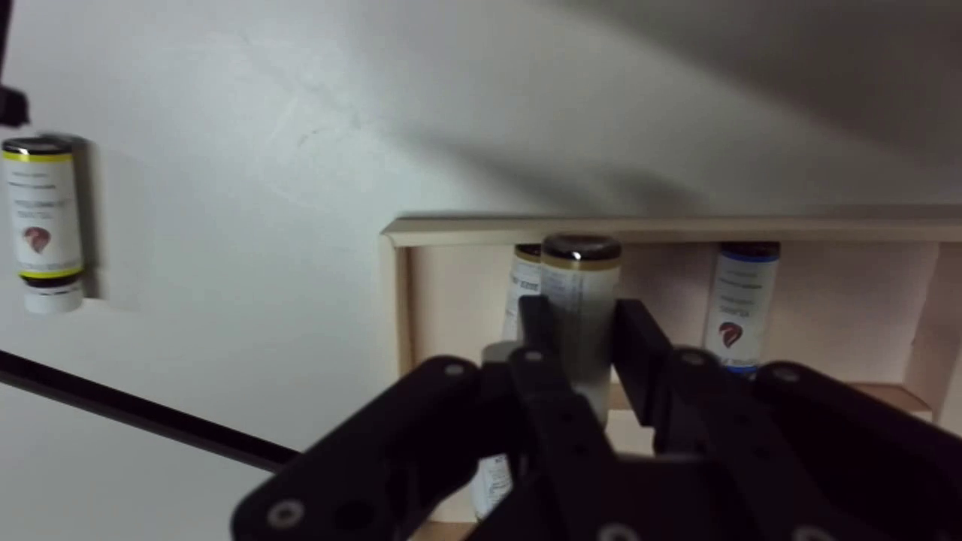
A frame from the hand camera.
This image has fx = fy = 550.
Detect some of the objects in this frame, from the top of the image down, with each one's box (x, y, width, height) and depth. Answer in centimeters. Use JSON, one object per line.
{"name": "white bottle with yellow stripes", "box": [2, 137, 81, 176], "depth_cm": 23.9}
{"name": "wooden box", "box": [381, 218, 581, 235], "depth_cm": 25.8}

